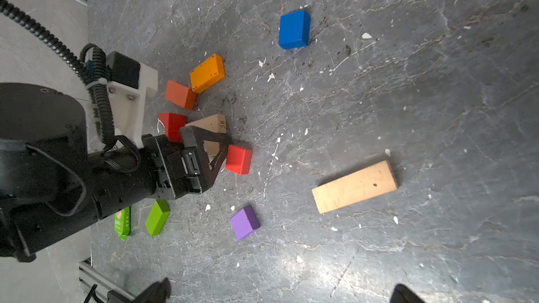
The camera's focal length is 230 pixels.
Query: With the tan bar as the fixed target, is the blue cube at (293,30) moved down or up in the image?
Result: down
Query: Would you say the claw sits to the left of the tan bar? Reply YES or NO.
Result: NO
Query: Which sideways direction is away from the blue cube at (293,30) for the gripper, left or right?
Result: left
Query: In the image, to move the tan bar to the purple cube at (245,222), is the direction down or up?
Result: down
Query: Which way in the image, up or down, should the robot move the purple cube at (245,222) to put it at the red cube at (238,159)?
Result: up
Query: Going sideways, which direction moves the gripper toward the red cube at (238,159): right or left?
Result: left
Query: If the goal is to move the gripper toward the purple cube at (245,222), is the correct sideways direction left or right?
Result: left
